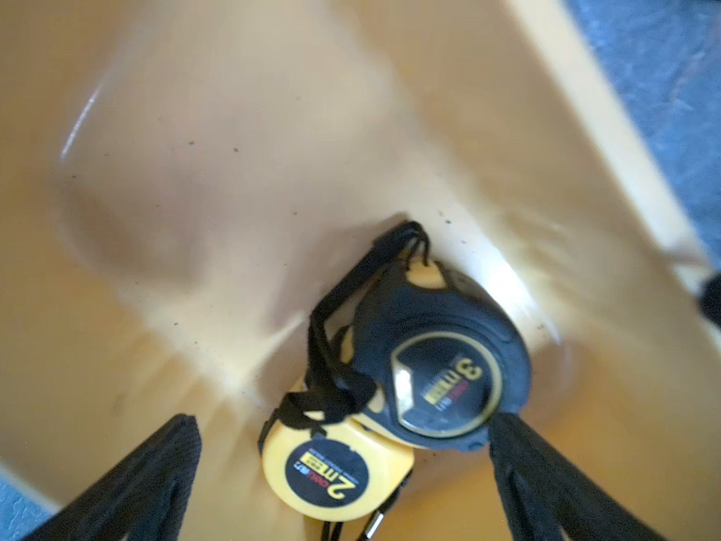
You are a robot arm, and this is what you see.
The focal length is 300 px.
point x=581, y=453-point x=162, y=160 closer to camera: Point x=162, y=160.
point x=141, y=414 depth value: 11.7 centimeters.
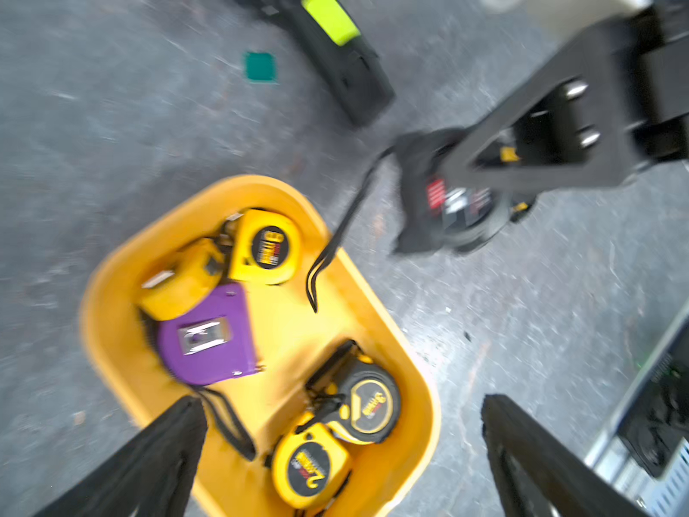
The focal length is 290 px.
point x=646, y=29-point x=102, y=409 closer to camera: Point x=646, y=29.
point x=373, y=70 depth value: 25.2 centimeters.
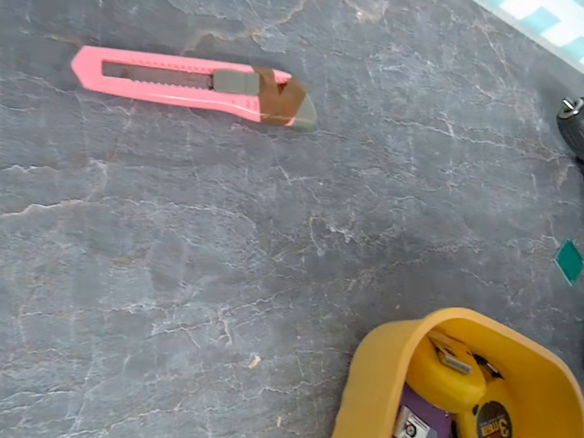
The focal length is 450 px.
point x=479, y=169-point x=0, y=13 closer to camera: Point x=0, y=13.
point x=526, y=41 depth value: 47.4 centimeters.
